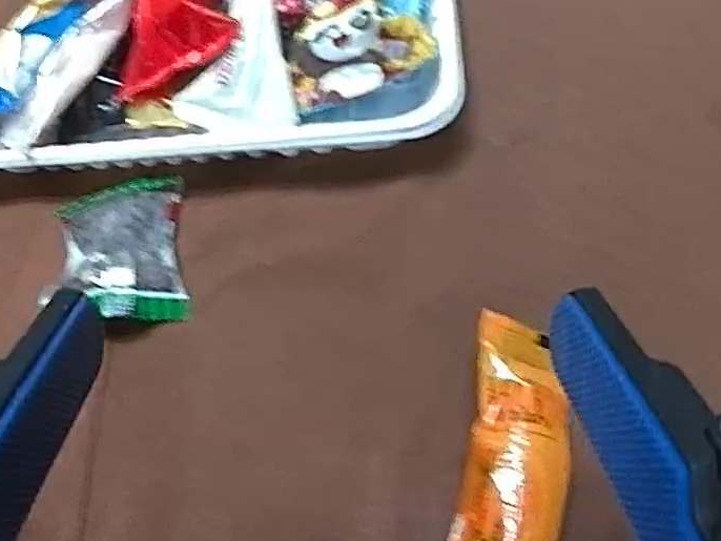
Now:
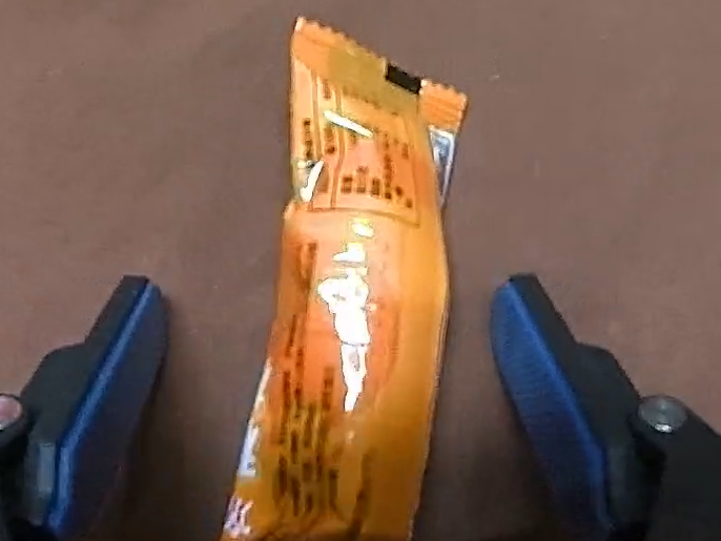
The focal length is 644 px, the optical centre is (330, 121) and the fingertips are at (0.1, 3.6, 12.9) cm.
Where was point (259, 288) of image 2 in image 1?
[450, 472]
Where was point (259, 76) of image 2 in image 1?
[455, 340]
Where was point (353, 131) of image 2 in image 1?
[517, 383]
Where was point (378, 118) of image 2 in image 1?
[533, 373]
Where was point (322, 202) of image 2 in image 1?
[497, 425]
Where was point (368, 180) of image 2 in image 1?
[525, 412]
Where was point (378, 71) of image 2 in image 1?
[533, 340]
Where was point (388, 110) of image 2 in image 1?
[539, 367]
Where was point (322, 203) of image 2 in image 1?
[497, 426]
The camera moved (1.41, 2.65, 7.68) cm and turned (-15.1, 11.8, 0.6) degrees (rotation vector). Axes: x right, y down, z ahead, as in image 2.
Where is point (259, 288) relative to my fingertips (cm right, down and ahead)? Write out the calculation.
Match in image 1: (450, 472)
Lens distortion: too large to triangulate
Depth by eye ≈ 12.3 cm
Right of the camera = (x - centre x) * depth / focal length = (259 - 330) * 12.3 / 644 = -1.4 cm
Down from the camera = (y - centre y) * depth / focal length = (288 - 121) * 12.3 / 644 = 3.2 cm
From the fingertips = (right, down, depth) - fingertips = (-1.4, 3.2, 12.3) - (0.1, 3.6, 12.9) = (-1.5, -0.4, -0.6) cm
Would the fingertips close on that exact spot? yes
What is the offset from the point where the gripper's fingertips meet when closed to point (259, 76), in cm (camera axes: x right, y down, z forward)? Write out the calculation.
Match in image 1: (455, 340)
Lens distortion: too large to triangulate
Depth by eye ≈ 14.5 cm
Right of the camera = (x - centre x) * depth / focal length = (259 - 330) * 14.5 / 644 = -1.6 cm
Down from the camera = (y - centre y) * depth / focal length = (76 - 121) * 14.5 / 644 = -1.0 cm
From the fingertips = (right, down, depth) - fingertips = (-1.6, -1.0, 14.5) - (0.1, 3.6, 12.9) = (-1.7, -4.6, 1.6) cm
Would the fingertips close on that exact spot? no
